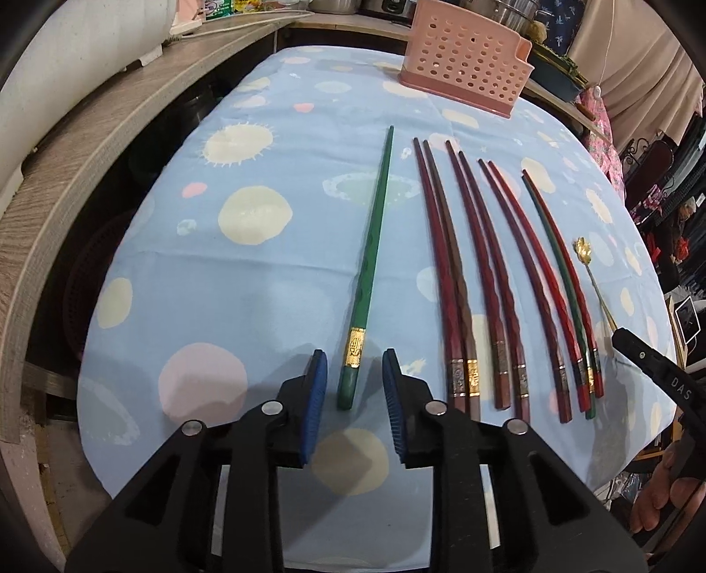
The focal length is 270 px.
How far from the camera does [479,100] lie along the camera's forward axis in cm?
29.9

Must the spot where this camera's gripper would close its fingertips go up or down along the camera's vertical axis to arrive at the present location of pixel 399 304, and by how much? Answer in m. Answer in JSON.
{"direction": "up", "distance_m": 0.024}

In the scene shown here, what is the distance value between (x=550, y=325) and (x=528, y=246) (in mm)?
69

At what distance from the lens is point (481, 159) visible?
22.5cm

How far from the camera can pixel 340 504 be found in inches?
3.71

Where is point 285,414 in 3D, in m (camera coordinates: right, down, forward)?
(-0.021, 0.039, 0.073)

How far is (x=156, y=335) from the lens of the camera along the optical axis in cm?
11.6

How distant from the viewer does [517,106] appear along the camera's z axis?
0.371m

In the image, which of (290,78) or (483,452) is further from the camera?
(290,78)

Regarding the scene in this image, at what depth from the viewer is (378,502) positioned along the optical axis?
0.317 feet

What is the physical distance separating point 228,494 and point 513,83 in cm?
48.7

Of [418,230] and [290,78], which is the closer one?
[418,230]

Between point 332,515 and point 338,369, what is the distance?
0.244 feet

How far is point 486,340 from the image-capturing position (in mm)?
144

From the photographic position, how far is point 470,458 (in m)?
0.053

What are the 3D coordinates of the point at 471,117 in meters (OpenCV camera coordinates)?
(0.153, -0.219, 0.279)

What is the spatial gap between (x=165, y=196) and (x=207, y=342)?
12.1 centimetres

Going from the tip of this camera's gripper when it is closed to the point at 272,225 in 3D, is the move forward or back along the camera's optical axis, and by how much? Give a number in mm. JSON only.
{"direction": "forward", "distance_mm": 27}

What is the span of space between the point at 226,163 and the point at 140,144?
1.294ft

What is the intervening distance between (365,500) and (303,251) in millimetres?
136

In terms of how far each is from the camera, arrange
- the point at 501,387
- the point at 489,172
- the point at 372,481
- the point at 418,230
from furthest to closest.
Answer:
the point at 489,172
the point at 418,230
the point at 501,387
the point at 372,481

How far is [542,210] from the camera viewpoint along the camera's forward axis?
210 millimetres

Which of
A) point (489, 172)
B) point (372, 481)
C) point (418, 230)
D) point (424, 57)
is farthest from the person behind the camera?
point (424, 57)

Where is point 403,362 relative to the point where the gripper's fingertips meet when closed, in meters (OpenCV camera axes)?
(0.025, 0.004, 0.001)

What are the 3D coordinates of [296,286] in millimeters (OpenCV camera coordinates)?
(-30, 0, 142)

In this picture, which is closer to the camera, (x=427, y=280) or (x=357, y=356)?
(x=357, y=356)

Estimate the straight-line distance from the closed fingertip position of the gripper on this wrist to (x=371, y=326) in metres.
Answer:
0.018
